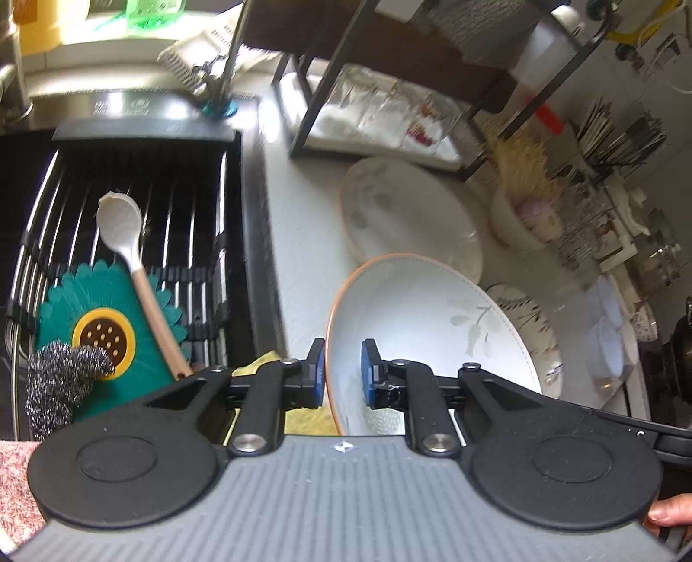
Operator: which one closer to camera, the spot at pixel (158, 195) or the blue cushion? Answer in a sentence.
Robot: I don't see a blue cushion.
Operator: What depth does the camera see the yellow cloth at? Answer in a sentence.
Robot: The camera is 0.221 m from the yellow cloth.
